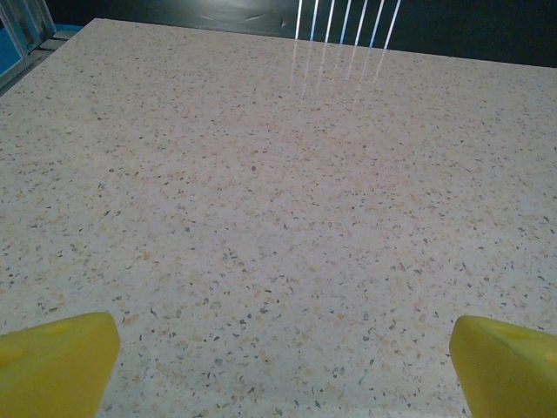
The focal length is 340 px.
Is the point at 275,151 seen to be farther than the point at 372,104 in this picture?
No

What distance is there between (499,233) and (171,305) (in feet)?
0.691

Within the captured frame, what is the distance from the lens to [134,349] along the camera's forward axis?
0.157 meters

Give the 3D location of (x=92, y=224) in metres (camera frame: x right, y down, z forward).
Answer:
(-0.112, 0.009, 0.202)

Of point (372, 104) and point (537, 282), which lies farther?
point (372, 104)

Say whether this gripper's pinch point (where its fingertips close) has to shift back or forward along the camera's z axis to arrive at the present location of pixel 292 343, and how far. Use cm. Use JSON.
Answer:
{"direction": "forward", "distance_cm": 7.1}

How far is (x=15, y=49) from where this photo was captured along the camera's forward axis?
0.385m

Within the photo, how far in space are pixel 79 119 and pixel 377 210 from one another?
241mm

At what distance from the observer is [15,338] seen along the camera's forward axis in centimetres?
7.5

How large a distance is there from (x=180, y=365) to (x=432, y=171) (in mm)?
220

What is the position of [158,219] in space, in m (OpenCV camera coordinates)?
(-0.074, 0.006, 0.209)

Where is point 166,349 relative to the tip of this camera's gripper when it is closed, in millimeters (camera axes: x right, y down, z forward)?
(-54, 32, 65)

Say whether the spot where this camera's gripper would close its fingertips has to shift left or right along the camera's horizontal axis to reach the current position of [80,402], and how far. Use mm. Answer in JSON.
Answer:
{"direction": "left", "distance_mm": 48}

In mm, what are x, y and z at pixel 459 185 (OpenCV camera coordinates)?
(136, -18, 253)

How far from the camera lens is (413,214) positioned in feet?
0.750

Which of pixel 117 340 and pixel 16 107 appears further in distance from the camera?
pixel 16 107

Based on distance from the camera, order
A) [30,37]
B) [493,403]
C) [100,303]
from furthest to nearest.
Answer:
1. [30,37]
2. [100,303]
3. [493,403]

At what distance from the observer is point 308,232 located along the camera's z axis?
211 mm

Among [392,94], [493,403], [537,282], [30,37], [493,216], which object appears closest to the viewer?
[493,403]

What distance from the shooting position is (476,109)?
0.333 metres

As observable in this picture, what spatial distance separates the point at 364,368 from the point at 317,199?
0.360 ft

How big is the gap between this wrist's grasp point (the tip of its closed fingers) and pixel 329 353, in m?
0.081

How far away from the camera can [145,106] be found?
0.289m

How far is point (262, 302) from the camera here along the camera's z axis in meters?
0.178

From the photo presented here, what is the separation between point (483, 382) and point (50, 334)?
10.2cm

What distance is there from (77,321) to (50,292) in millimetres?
112

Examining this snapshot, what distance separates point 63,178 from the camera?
225 millimetres
